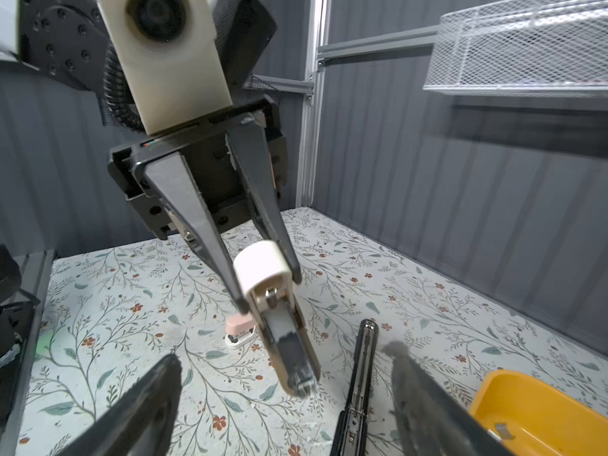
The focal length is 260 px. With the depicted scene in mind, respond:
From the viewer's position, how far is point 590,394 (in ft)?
1.239

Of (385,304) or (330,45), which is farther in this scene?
(330,45)

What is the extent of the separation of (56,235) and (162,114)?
64.6 cm

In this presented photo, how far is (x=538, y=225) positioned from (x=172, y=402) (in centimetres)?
62.7

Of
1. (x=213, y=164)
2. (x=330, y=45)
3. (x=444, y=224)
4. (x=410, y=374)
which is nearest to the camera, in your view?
(x=410, y=374)

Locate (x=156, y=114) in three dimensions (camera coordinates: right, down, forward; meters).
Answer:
(-0.078, -0.056, 0.129)

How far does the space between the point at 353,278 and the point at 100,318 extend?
0.465 metres

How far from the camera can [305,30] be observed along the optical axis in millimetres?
764

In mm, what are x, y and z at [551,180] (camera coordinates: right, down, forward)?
(425, -77, 470)

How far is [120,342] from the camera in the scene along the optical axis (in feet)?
1.185

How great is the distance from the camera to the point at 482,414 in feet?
1.007

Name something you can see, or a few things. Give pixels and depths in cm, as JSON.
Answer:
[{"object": "cream stapler", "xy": [281, 335], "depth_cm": 10.5}]

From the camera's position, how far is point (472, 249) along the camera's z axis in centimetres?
59.1

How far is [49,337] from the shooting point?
1.161ft

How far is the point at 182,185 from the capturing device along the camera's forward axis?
11.8 cm

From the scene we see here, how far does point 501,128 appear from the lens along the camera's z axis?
50.8 cm

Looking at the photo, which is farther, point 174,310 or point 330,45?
point 330,45

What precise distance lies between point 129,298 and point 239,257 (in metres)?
0.452
